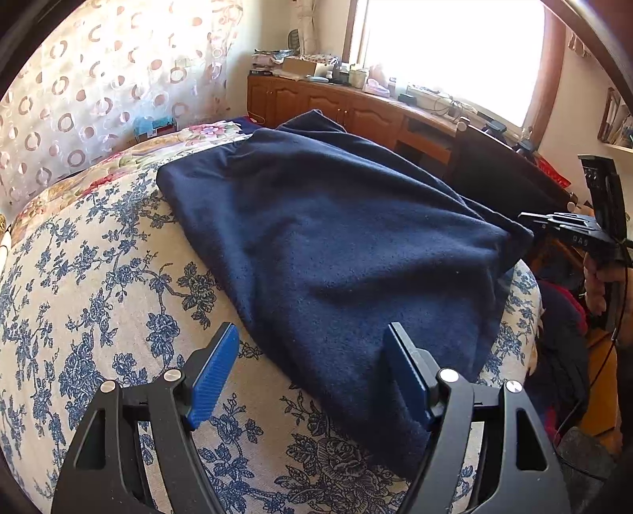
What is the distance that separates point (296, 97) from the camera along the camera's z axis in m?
1.39

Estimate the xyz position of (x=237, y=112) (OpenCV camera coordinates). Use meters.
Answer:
(-0.640, -1.351, 1.763)

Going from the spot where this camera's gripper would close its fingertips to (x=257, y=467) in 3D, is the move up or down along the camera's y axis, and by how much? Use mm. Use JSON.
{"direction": "down", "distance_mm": 65}

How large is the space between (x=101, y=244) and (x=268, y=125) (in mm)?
1955

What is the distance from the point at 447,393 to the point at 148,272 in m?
0.20

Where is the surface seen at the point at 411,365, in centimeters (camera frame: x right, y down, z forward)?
(3.6, 3.6, 7.8)

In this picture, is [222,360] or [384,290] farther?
[384,290]

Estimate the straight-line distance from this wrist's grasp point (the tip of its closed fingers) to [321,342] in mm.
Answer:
17

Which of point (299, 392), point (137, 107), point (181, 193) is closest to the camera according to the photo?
point (299, 392)

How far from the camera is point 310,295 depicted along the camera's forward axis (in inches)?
5.07

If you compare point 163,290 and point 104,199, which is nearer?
point 163,290

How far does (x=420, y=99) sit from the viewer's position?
114.5 centimetres

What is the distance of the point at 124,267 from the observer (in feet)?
0.51

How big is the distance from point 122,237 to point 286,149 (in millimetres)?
171

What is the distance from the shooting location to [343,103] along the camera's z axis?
1192 millimetres

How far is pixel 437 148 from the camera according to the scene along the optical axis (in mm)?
963

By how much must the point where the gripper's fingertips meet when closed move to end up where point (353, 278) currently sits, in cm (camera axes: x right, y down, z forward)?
(2.4, -2.8, 0.3)

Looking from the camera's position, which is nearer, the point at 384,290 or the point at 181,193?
the point at 384,290

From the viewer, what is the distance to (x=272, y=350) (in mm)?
127

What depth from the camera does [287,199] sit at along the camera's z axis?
176 millimetres

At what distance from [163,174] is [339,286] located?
0.21 metres

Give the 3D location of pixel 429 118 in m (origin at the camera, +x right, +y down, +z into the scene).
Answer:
(0.575, -0.720, 0.927)

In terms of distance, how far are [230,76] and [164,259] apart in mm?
2113

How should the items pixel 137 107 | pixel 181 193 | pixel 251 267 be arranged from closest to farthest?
pixel 251 267 → pixel 181 193 → pixel 137 107

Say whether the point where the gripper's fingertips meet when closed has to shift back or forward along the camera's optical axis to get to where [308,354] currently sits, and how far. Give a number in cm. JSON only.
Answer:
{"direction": "back", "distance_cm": 2.0}

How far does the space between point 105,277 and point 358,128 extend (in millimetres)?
1405

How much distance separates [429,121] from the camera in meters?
0.93
